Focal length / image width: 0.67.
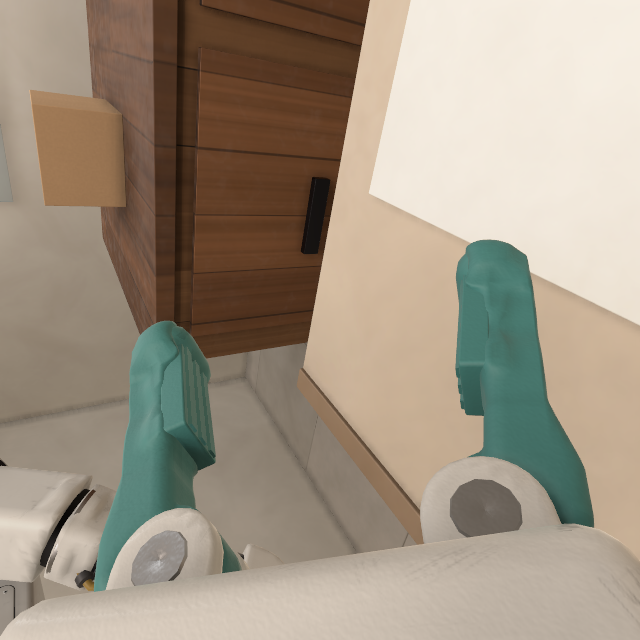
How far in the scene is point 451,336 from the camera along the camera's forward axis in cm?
34.3

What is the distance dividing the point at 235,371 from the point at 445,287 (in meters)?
2.692

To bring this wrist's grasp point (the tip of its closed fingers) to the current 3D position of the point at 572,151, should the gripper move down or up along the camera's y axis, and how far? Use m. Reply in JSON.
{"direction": "up", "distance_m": 0.093}

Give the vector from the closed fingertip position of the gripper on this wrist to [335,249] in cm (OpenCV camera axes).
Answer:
(1.6, -7.4, 34.6)

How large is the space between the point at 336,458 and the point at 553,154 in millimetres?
1956

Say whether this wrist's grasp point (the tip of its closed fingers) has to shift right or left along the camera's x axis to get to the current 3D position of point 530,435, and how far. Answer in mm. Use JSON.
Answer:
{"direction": "right", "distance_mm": 32}

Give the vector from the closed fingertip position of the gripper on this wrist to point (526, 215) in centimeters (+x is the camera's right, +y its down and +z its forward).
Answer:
(12.9, -6.4, 15.2)

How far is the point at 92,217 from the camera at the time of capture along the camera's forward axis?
2.033m

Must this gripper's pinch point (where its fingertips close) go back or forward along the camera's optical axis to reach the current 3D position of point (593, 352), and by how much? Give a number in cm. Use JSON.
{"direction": "forward", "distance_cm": 13.0}

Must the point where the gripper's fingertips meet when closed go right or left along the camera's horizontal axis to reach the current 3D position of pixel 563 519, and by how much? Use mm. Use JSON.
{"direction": "right", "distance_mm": 32}

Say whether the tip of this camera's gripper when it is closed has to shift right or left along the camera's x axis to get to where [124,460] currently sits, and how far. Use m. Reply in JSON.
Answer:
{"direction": "left", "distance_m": 0.041}

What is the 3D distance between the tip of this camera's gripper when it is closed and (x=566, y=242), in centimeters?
20.0

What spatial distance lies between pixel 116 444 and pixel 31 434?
43.0 cm

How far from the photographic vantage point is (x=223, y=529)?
1986mm

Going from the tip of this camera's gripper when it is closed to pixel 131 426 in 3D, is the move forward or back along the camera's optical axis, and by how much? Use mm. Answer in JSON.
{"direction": "back", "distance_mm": 24}

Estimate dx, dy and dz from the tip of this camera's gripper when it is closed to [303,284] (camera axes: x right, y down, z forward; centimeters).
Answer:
(-4.3, -8.9, 99.9)

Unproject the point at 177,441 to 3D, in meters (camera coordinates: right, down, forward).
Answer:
(-0.031, 0.026, 0.095)

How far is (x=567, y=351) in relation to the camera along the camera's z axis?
0.266 meters

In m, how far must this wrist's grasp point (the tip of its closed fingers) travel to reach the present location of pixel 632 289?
0.195

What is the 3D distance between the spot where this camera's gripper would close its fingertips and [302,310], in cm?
104.1
